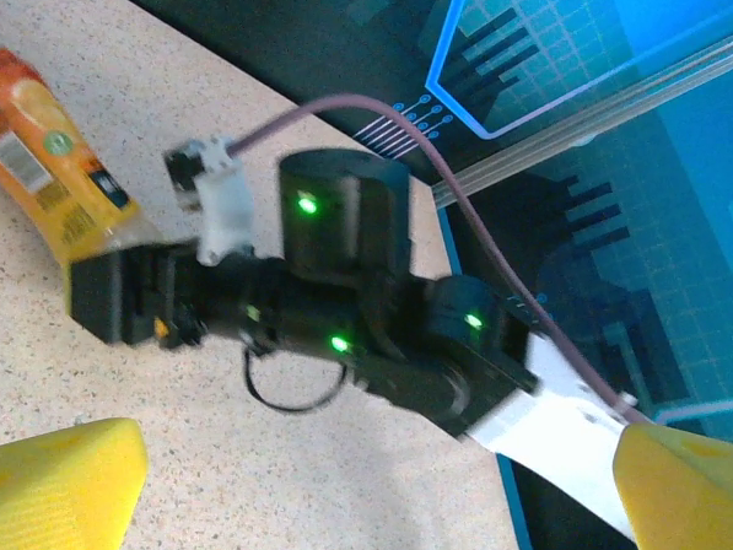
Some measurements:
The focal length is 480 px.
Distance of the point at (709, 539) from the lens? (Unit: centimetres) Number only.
6.7

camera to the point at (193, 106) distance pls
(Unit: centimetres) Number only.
51.0

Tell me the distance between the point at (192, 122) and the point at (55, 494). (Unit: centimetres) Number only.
49.0

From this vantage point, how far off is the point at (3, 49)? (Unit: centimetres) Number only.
29.8

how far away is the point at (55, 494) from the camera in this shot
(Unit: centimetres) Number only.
7.1

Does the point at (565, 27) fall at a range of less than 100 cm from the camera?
Yes.

